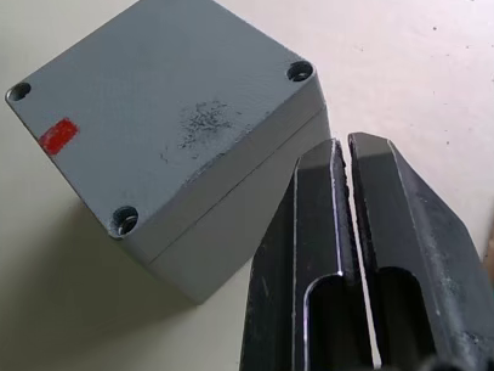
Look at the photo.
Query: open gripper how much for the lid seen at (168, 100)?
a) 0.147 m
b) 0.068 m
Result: b
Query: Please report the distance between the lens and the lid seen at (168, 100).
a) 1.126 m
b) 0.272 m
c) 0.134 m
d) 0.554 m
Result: c
